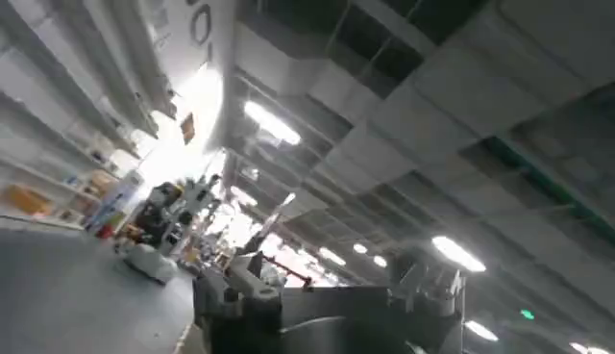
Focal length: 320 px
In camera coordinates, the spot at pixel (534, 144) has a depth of 144.5in.
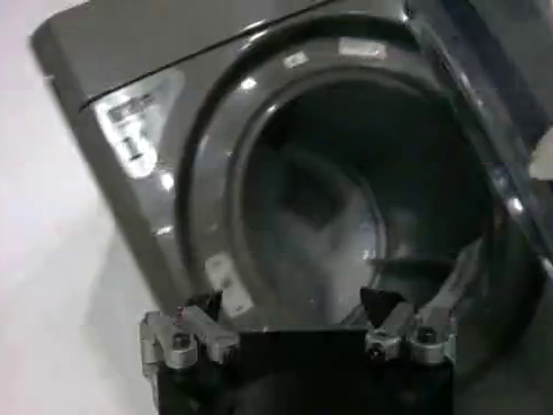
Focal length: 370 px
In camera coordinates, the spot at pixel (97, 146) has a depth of 18.9in.
